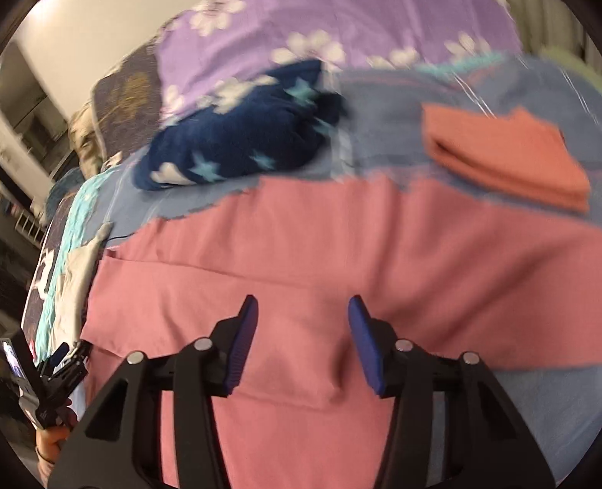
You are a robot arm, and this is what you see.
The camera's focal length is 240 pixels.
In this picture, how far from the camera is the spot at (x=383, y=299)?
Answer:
14.1cm
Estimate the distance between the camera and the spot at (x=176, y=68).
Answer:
64.0cm
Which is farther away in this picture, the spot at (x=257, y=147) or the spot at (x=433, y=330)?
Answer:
The spot at (x=257, y=147)
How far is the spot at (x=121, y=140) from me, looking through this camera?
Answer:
80.9cm
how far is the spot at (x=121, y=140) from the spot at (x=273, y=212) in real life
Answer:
112.5cm
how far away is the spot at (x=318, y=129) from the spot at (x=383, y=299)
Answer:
22.5cm
